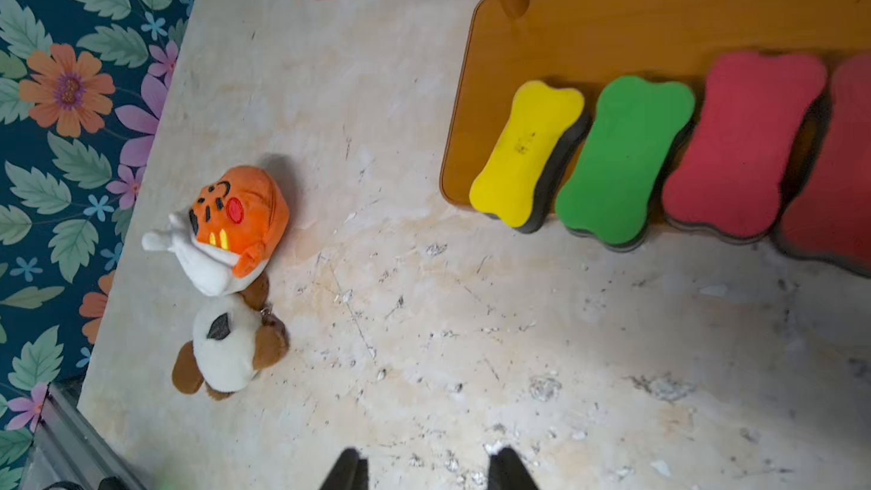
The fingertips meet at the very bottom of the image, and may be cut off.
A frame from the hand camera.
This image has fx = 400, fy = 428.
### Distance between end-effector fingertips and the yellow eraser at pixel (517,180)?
Around 14.2 centimeters to the yellow eraser at pixel (517,180).

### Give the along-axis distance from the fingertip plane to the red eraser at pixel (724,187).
It's 8.7 centimeters.

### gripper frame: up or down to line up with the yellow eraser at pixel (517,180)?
In gripper coordinates, pointing straight at the yellow eraser at pixel (517,180) requires the gripper to move up.

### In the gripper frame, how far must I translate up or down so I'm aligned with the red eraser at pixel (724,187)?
Looks like 3.6 centimeters up.

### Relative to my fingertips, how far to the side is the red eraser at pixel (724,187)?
Around 12.0 centimeters right.

